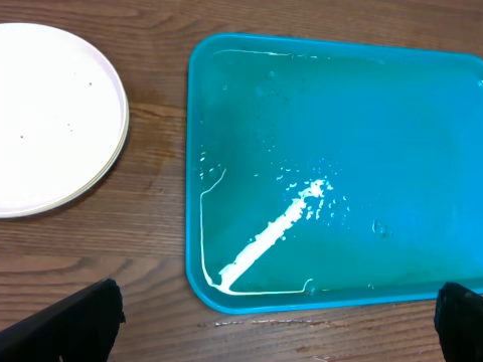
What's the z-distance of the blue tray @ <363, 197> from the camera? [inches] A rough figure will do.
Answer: around 14 inches
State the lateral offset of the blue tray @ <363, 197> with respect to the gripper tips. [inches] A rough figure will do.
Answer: right by 4 inches
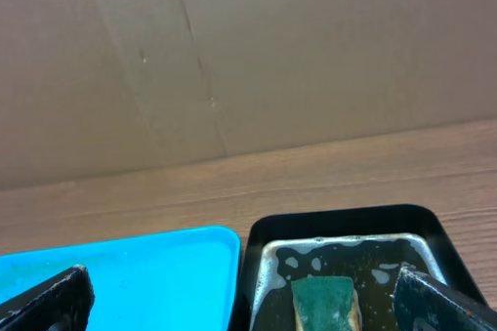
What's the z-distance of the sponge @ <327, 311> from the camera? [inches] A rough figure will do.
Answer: around 10 inches
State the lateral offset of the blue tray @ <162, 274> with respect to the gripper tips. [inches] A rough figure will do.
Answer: left by 4 inches
